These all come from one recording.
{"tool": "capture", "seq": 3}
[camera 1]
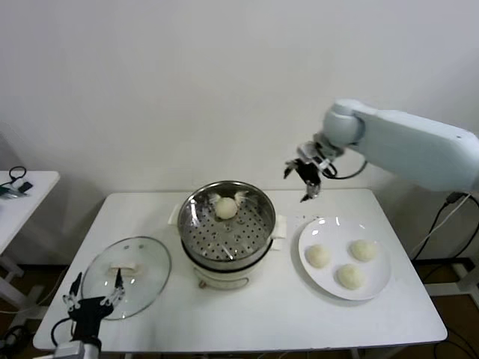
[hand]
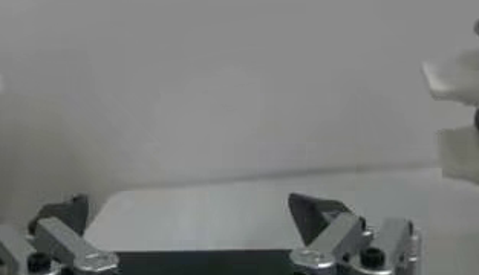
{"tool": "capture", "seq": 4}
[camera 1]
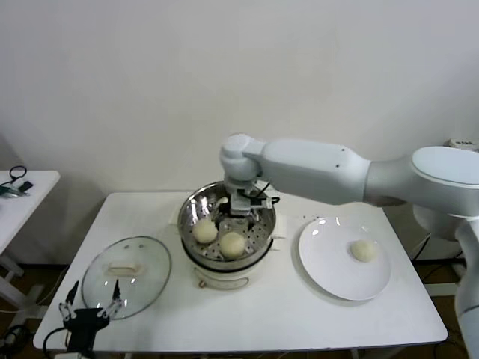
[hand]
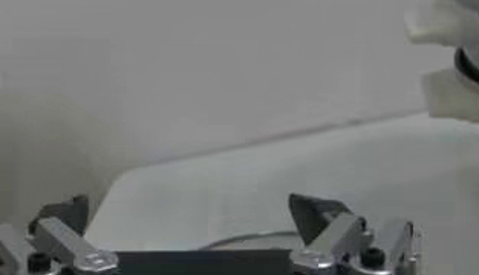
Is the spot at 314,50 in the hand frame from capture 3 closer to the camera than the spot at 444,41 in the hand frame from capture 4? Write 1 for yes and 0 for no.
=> 0
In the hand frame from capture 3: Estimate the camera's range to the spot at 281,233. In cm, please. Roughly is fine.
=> 58
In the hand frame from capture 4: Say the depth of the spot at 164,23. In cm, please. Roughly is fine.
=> 69
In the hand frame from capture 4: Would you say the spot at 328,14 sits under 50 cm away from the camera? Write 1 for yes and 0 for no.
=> 0
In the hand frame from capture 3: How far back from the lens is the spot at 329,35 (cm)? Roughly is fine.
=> 66
